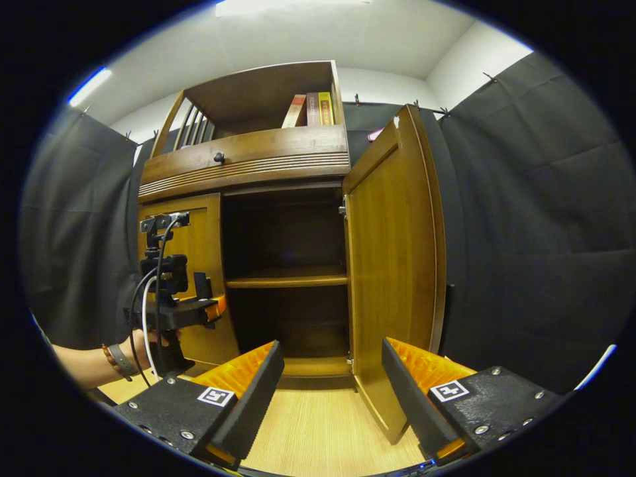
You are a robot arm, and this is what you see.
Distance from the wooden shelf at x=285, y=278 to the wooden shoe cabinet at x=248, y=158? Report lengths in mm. Close to 334 mm.
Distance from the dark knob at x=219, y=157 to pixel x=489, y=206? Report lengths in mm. Close to 1182 mm.
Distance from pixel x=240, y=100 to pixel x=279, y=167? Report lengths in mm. Close to 647 mm.
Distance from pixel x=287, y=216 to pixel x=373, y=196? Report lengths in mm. Close to 608 mm.
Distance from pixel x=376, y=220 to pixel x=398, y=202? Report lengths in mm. Close to 71 mm.
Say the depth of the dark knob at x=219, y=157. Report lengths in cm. The depth is 42.9 cm.
